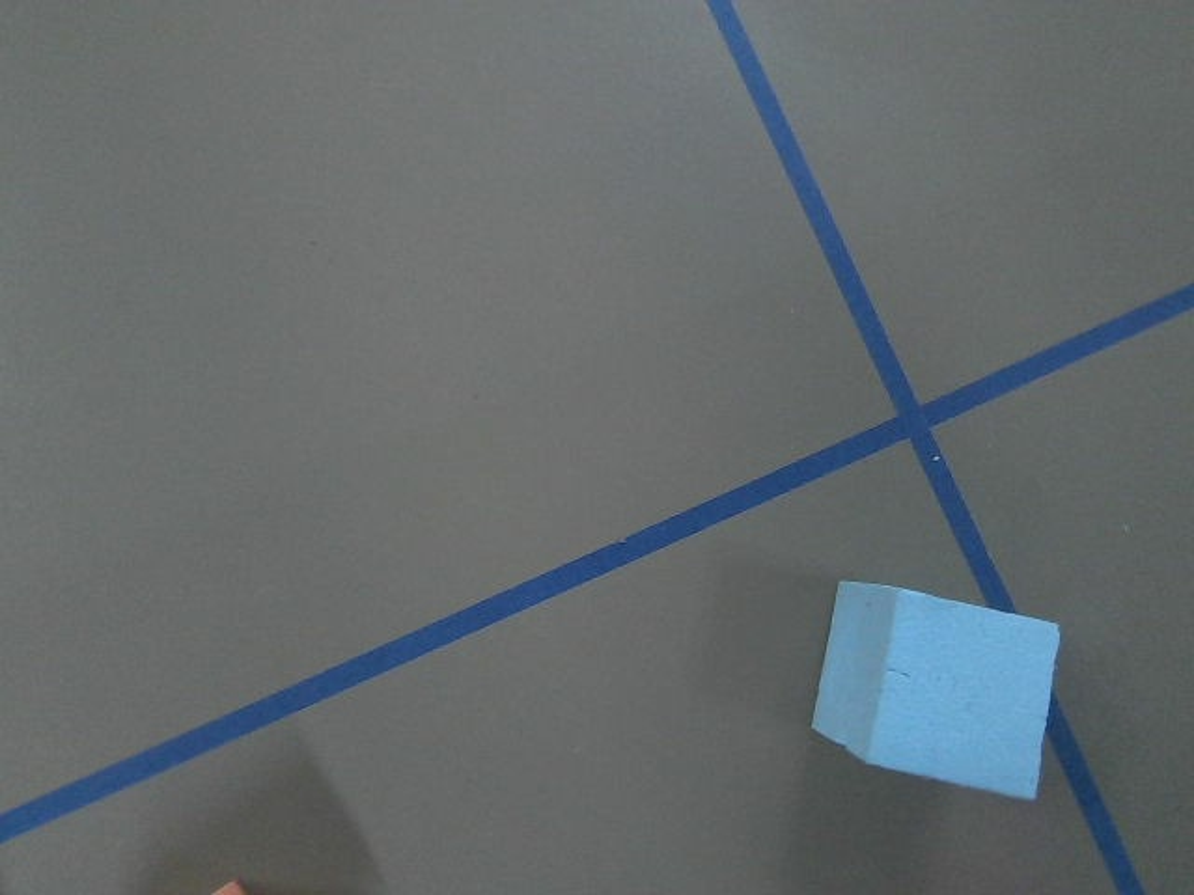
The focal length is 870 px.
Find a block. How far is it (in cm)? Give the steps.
Location: (935, 688)
Edges: (825, 662), (1047, 712)
Size in pixels = √((1047 − 825)² + (712 − 662)²) = 228 px
Real size ≈ 7.9 cm
Distance from the camera = focal length × real size ÷ size in pixels = 870 × 7.9 ÷ 228 = 30.1 cm
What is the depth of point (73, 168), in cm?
35.0
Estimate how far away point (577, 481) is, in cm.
35.1
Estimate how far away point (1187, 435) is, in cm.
37.0
